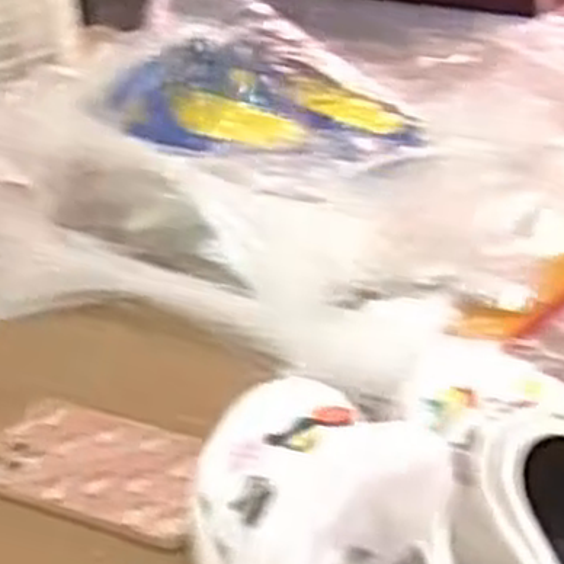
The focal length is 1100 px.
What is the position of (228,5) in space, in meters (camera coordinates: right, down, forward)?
(-0.048, -0.251, 0.983)

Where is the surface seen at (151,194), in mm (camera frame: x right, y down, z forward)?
(-102, -69, 859)

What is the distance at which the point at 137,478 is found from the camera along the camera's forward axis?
67.0 centimetres

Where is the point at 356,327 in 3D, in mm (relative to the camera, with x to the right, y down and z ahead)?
(52, 32, 774)

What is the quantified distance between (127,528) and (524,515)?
25.1cm

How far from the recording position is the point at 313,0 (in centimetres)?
287.5

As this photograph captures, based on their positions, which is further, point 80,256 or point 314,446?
point 80,256

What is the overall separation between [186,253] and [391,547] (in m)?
0.419

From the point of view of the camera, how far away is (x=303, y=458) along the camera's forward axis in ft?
1.774

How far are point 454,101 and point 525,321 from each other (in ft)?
1.202

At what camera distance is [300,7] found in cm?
283.4

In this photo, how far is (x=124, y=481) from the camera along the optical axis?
0.669m

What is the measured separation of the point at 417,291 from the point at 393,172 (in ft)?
0.341

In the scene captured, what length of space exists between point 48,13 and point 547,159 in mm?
1684

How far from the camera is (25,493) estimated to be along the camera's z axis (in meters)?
0.682

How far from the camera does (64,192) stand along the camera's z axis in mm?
862

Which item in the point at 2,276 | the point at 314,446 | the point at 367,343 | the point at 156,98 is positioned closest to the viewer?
the point at 314,446

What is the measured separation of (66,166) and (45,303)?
0.356 ft

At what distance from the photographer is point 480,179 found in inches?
33.29

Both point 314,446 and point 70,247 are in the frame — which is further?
point 70,247

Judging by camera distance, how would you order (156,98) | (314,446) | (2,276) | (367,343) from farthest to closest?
1. (156,98)
2. (2,276)
3. (367,343)
4. (314,446)

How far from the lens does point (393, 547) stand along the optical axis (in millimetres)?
478
